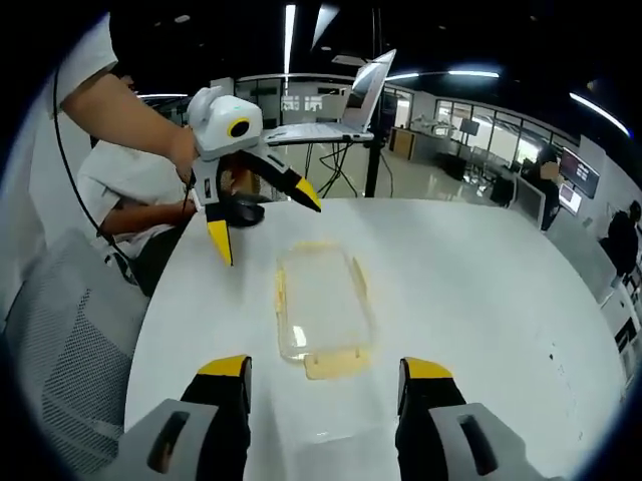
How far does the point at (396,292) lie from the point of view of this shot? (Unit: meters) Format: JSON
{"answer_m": 0.272}
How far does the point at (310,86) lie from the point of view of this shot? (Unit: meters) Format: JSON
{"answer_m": 3.967}
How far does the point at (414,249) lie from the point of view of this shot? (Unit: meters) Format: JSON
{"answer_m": 0.348}
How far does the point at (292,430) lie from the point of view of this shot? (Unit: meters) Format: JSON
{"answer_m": 0.139}
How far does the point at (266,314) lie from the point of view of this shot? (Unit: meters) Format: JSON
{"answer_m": 0.237}
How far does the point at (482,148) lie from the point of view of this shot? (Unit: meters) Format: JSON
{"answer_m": 3.325}
